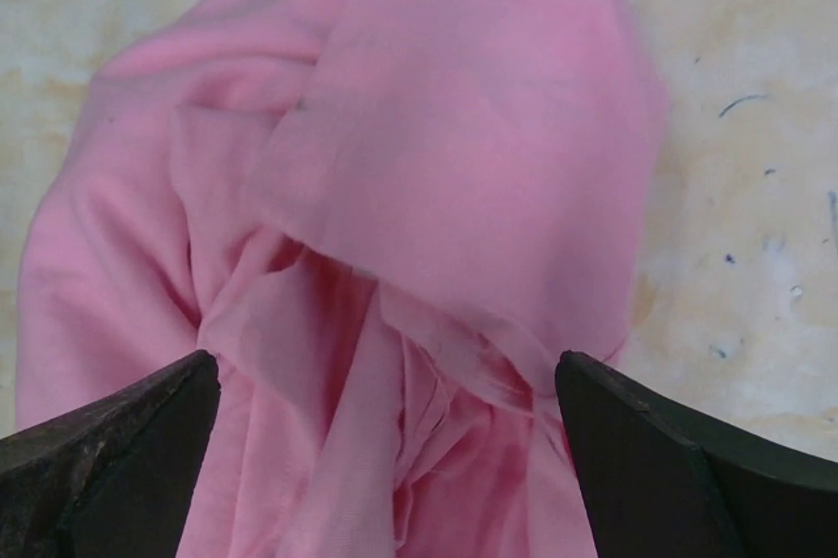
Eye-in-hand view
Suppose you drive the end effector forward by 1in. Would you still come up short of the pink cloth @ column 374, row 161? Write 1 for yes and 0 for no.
1

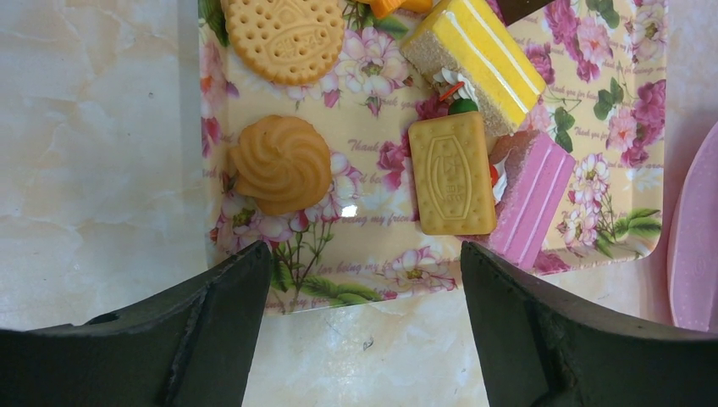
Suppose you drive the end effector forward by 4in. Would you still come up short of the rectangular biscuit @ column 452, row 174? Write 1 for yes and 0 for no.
0

